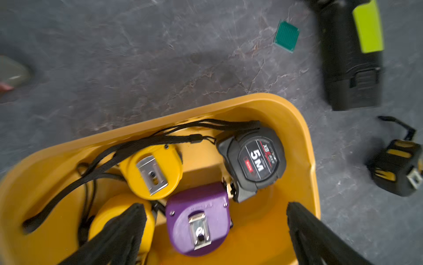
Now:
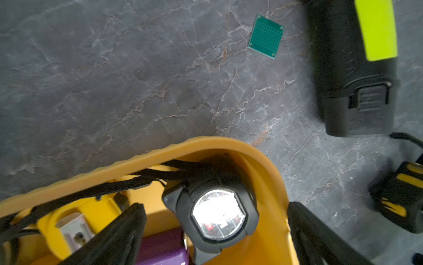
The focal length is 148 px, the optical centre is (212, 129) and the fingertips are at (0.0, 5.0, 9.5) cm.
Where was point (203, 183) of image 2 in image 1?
[248, 134]
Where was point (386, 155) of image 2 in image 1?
[378, 135]
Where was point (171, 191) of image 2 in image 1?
[223, 140]
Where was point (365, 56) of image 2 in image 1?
[360, 49]
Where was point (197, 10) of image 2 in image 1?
[238, 14]
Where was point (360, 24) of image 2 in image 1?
[357, 27]
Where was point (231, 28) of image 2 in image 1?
[261, 28]
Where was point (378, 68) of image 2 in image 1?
[370, 58]
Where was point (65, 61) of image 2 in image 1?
[143, 46]
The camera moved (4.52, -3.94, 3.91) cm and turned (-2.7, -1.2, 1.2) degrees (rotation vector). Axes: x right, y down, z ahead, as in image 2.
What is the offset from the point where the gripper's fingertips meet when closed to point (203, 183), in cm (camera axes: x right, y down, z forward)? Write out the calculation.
Match in image 1: (248, 134)
Lens distortion: small
Corrected for the turn = (248, 134) rotated by (2.7, 1.2, -1.2) degrees = (251, 126)
Parallax in y = 126 − 183 = -57 px
Pixels from centre = 126 − 129 = -3 px
Depth = (focal length × move down − pixels from centre × move ahead) ÷ parallax = (148 × (-3.94) − (-3) × 3.91) ÷ (-57) = (-583.12 − (-11.73)) ÷ (-57) = -571.39 ÷ (-57) = 10.0 cm
Right of the camera ≈ -0.6 cm
Down from the camera ≈ 3.4 cm
From the fingertips = (right, down, depth) − fingertips = (-0.6, 3.4, 10.0) − (0.0, 5.0, 9.5) = (-0.6, -1.6, 0.5) cm
Between the fingers? maybe
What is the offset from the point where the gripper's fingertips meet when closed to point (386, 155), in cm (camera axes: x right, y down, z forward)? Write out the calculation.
Match in image 1: (378, 135)
Lens distortion: small
Corrected for the turn = (378, 135) rotated by (2.7, 1.2, -1.2) degrees = (385, 124)
Parallax in y = 124 − 155 = -31 px
Pixels from centre = 124 − 129 = -5 px
Depth = (focal length × move down − pixels from centre × move ahead) ÷ parallax = (148 × (-3.94) − (-5) × 3.91) ÷ (-31) = (-583.12 − (-19.55)) ÷ (-31) = -563.57 ÷ (-31) = 18.2 cm
Right of the camera ≈ 21.6 cm
Down from the camera ≈ 3.0 cm
From the fingertips = (right, down, depth) − fingertips = (21.6, 3.0, 18.2) − (0.0, 5.0, 9.5) = (21.6, -2.0, 8.7) cm
Between the fingers? no
